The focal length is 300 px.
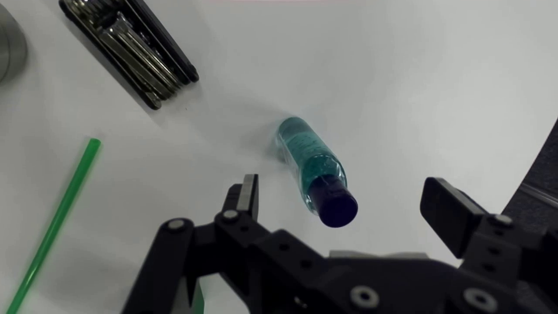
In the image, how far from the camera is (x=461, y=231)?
12.7 cm

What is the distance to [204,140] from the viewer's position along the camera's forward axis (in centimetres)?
26.3

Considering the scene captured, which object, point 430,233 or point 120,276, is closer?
point 120,276

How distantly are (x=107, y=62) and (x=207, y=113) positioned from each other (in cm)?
8.3

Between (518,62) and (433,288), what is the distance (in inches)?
11.60

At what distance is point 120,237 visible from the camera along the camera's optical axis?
0.955 feet

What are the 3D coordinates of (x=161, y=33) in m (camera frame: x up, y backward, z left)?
(0.084, -0.204, 0.077)

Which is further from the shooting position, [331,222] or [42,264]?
[42,264]

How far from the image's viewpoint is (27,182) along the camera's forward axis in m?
0.26

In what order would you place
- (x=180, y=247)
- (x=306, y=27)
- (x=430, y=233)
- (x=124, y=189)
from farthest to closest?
(x=430, y=233)
(x=124, y=189)
(x=306, y=27)
(x=180, y=247)

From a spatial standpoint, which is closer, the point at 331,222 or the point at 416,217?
the point at 331,222

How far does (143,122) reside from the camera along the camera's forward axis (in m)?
0.25

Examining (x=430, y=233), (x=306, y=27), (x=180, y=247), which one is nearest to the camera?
(x=180, y=247)

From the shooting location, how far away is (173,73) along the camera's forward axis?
0.709ft

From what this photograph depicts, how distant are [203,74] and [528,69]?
29.9cm

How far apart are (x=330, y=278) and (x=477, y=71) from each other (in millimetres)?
283

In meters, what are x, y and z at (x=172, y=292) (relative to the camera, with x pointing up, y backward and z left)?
(-0.036, -0.079, 0.027)

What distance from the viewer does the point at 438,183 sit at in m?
0.15

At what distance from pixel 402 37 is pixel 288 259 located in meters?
0.23

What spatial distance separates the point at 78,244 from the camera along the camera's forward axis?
28.7cm

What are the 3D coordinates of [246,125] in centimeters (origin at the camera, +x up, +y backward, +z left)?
(2.8, -26.3, 2.5)

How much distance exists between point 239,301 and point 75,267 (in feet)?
0.57

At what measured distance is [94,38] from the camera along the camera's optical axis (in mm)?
194
